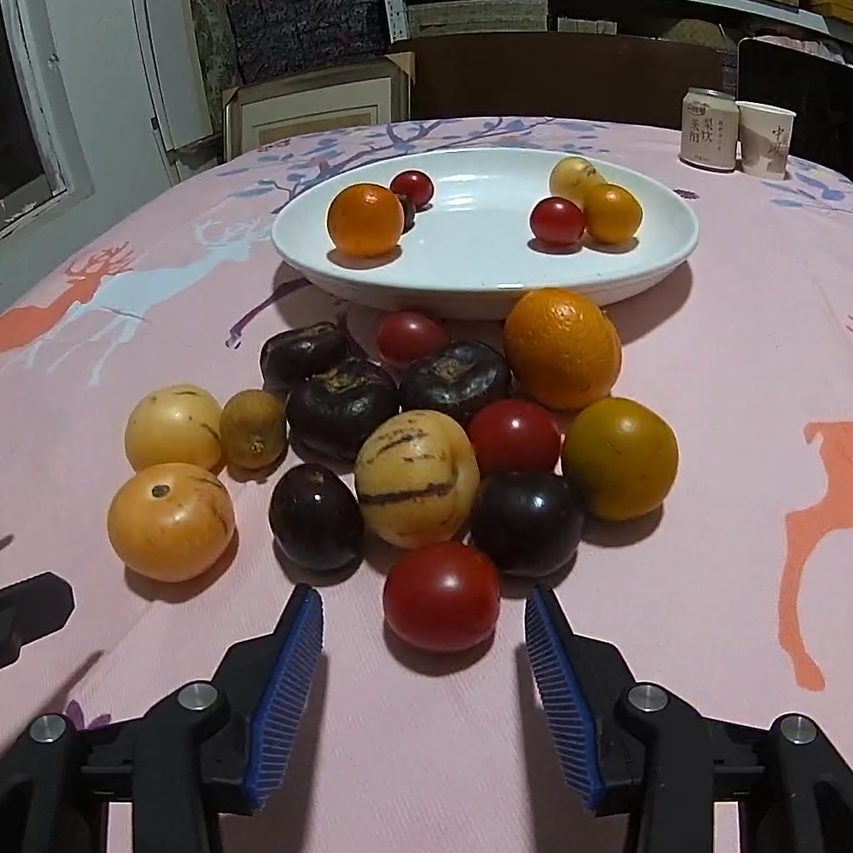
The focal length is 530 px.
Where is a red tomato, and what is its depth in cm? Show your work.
Position in the image: (442, 595)
Edges: (383, 598), (500, 598)
Span in the image = 500 - 383 = 117 px
Real span ≈ 3.0 cm
Distance from the camera = focal length * real span / span in the image = 530 * 3.0 / 117 = 13.6 cm
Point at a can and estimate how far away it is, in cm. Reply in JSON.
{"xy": [710, 128], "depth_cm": 41.5}
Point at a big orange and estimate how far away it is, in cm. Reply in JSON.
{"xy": [562, 347], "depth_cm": 17.7}
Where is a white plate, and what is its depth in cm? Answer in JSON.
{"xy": [483, 265], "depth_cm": 28.2}
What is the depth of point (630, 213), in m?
0.27
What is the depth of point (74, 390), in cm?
25.4
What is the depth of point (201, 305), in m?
0.30
